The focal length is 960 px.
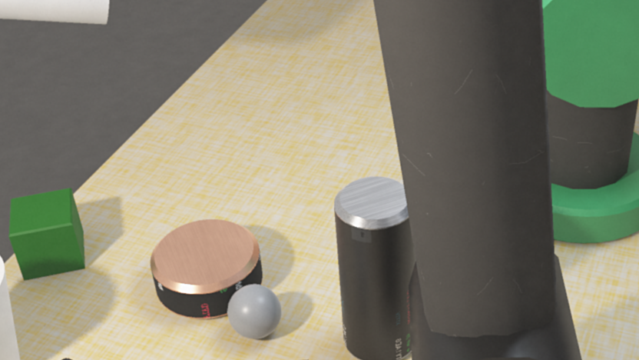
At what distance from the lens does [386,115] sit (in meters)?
0.941

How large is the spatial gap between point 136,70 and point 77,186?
0.548 metres

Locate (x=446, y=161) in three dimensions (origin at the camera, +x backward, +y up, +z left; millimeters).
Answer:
(-427, 8, -56)

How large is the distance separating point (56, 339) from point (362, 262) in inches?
10.14

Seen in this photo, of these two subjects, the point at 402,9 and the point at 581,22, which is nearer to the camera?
the point at 402,9

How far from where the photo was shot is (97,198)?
866 millimetres

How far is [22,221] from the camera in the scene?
0.766 meters

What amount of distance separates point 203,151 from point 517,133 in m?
0.532

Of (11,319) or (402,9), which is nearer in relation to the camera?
(402,9)

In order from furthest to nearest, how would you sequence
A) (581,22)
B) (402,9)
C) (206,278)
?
(206,278), (581,22), (402,9)

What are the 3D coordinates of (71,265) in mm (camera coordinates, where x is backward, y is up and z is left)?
(-784, -70, 202)

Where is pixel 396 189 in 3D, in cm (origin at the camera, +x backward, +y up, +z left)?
(-63.0, -0.6, -5.0)

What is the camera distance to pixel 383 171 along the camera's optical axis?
0.870 m

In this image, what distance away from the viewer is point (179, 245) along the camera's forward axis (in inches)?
29.63

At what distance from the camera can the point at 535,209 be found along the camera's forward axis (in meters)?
0.452

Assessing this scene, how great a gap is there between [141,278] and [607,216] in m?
0.373

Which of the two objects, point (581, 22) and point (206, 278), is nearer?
point (581, 22)

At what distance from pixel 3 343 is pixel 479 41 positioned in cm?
43.5

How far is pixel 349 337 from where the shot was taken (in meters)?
0.682

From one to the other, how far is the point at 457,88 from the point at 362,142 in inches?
19.93

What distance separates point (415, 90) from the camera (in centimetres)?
41.1

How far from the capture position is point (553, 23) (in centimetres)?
67.0

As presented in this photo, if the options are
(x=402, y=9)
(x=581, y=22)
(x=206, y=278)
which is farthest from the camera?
(x=206, y=278)
